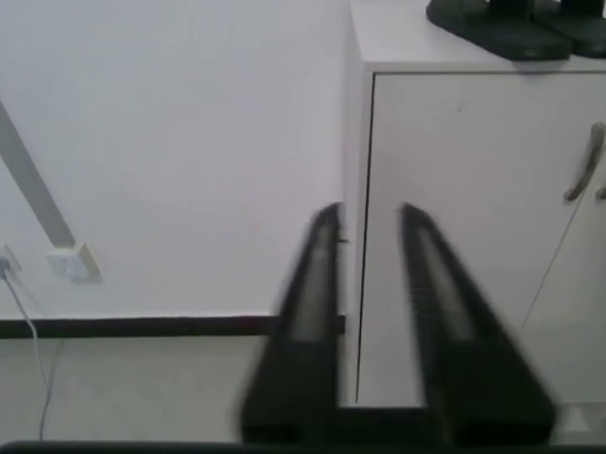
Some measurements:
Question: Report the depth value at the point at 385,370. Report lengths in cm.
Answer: 61.0 centimetres.

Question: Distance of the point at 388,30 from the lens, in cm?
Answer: I'd say 39.7 centimetres.

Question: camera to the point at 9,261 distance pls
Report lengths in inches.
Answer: Its depth is about 32.5 inches.

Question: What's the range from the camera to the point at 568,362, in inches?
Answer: Roughly 23.3 inches.

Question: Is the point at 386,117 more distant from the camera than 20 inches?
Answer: no

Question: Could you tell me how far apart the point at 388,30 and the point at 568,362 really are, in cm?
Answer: The distance is about 55.2 centimetres.

